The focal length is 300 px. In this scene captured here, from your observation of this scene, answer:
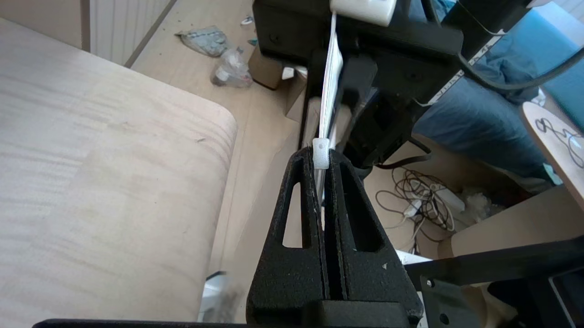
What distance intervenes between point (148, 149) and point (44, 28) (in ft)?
0.574

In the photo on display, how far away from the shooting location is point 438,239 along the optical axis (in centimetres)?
167.1

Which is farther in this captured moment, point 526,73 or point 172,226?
point 526,73

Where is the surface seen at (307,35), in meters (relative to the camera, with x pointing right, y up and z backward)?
(0.008, 0.074, -0.161)

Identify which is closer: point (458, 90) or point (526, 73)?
point (458, 90)

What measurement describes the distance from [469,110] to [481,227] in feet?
2.006

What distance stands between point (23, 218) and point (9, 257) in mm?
29

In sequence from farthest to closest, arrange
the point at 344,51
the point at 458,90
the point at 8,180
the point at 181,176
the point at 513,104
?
1. the point at 513,104
2. the point at 458,90
3. the point at 181,176
4. the point at 8,180
5. the point at 344,51

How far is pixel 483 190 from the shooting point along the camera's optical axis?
1995 millimetres

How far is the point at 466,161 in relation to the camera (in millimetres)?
1795

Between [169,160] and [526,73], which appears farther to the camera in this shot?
[526,73]

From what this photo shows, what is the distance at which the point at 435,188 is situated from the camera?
6.079 ft

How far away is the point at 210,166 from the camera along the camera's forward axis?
320 millimetres

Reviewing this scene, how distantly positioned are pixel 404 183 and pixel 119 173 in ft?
5.660

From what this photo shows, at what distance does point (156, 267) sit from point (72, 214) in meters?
0.077

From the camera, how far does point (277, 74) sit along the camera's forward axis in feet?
5.215

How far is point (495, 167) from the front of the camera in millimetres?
1735

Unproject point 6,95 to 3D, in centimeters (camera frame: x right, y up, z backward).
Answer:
(-25.6, 6.7, -26.1)

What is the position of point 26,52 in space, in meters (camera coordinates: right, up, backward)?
(-0.267, 0.119, -0.292)

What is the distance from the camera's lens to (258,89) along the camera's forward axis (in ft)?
5.433

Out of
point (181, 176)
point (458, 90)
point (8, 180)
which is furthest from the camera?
point (458, 90)

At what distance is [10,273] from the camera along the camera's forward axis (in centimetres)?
19.6

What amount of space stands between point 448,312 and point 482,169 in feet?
6.313
